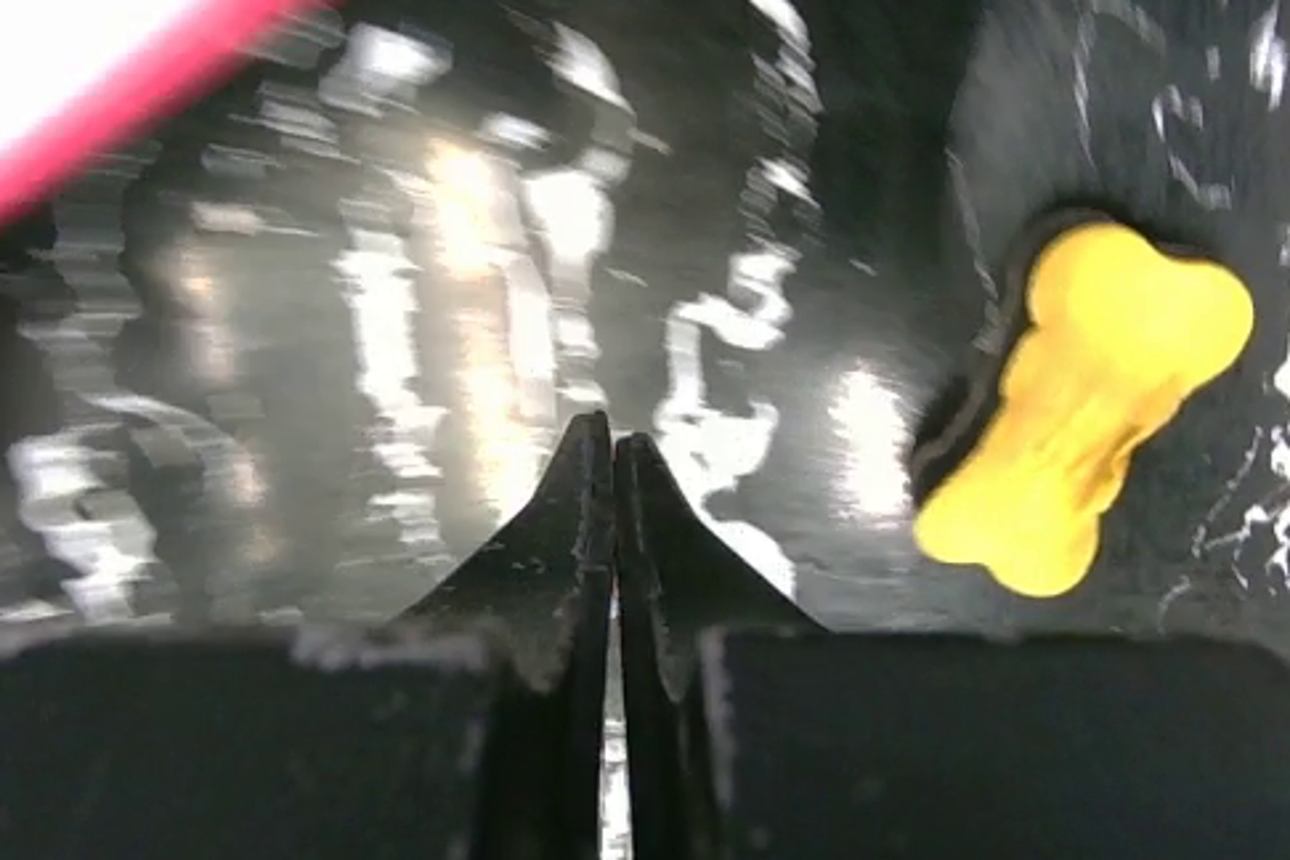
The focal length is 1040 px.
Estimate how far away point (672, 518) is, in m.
0.109
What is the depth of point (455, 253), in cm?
22.8
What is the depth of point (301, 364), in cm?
24.4
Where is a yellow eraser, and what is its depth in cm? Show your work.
Pixel: (1137, 327)
Edges: (1008, 589), (1161, 253)
Apparent size = sqrt((1161 - 1008)^2 + (589 - 253)^2) = 369 px
Actual size: about 7.2 cm
Depth = focal length * actual size / apparent size = 1040 * 7.2 / 369 = 20.3 cm
